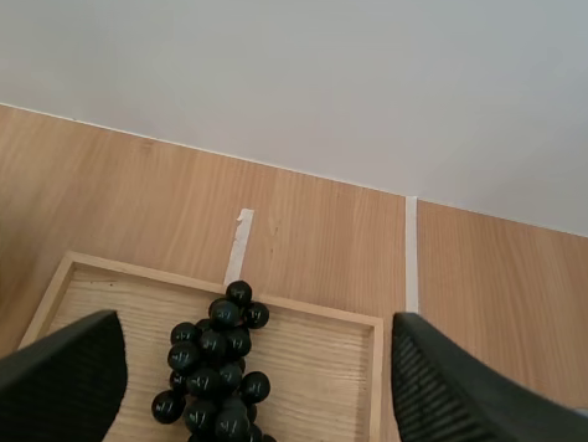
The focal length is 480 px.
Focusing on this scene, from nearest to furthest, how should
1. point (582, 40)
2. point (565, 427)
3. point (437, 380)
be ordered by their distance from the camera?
1. point (565, 427)
2. point (437, 380)
3. point (582, 40)

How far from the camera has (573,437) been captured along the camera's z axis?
0.060 meters

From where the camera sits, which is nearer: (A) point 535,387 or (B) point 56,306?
(B) point 56,306

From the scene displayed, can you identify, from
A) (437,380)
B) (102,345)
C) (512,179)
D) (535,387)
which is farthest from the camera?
(512,179)

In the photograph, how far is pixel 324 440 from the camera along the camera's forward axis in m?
0.358

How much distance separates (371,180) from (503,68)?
0.571 ft

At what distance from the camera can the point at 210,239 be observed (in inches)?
17.30

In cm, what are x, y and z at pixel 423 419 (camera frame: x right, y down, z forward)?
(2.4, 3.7, 9.1)

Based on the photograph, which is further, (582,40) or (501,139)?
(501,139)

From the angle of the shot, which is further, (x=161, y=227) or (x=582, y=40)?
(x=161, y=227)

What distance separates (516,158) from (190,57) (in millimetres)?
308

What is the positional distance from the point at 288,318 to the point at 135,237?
152mm

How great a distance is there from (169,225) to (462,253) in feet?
0.939

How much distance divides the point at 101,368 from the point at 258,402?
25.0 cm

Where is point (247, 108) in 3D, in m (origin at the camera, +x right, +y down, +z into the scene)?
(-0.042, -0.103, 0.437)

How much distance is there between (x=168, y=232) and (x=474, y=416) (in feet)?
1.285

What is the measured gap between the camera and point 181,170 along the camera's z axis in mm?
473

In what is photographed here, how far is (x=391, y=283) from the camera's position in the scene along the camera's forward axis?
0.447 metres

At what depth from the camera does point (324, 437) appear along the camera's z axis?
35.8 centimetres

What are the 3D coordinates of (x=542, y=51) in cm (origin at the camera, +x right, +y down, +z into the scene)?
(18.5, -12.6, 34.4)

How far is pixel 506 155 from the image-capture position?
0.439m

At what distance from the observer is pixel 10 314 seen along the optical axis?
0.375 meters

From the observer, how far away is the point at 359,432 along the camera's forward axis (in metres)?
0.364
